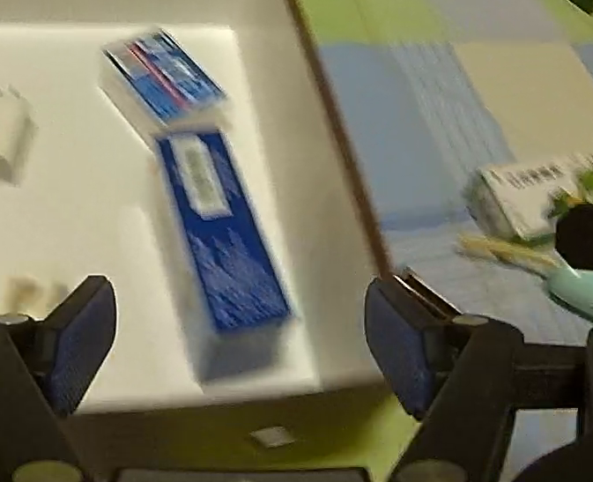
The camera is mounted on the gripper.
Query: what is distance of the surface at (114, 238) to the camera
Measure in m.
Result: ~0.372 meters
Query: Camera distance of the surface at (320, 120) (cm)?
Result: ~31.4 centimeters
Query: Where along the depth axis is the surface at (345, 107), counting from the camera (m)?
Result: ~0.477 meters
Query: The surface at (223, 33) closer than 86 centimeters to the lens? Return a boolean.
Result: true
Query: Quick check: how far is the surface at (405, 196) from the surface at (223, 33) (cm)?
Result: ~19.1 centimeters
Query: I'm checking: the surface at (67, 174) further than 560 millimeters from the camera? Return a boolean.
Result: false
